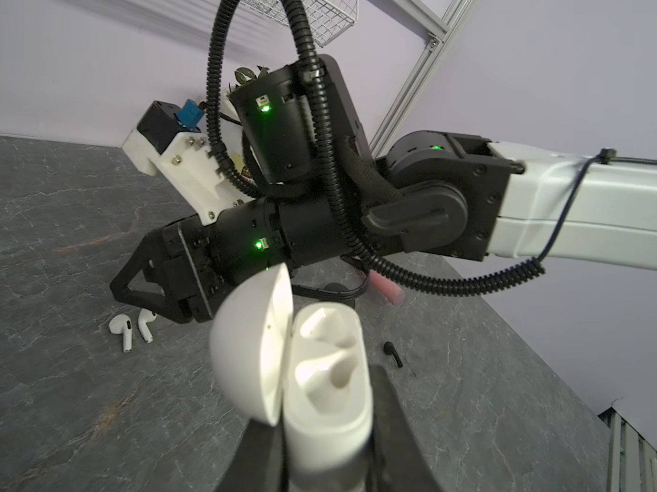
For my lab report, what is the width of the white charging case at pixel column 290, row 367? The white charging case at pixel column 290, row 367: about 43mm.
